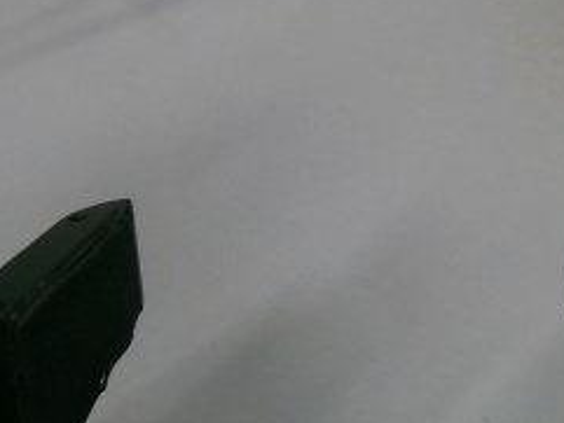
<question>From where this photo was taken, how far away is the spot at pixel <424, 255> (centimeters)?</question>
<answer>Approx. 15.5cm.</answer>
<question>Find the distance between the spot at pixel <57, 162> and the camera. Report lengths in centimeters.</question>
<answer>Approx. 17.3cm.</answer>
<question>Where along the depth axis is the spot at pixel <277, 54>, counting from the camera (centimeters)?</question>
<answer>Approx. 20.4cm.</answer>
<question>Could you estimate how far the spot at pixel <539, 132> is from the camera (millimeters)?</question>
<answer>Approx. 183mm.</answer>
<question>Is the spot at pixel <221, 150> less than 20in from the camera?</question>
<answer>Yes.</answer>
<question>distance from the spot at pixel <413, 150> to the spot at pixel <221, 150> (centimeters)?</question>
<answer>Approx. 6.8cm.</answer>
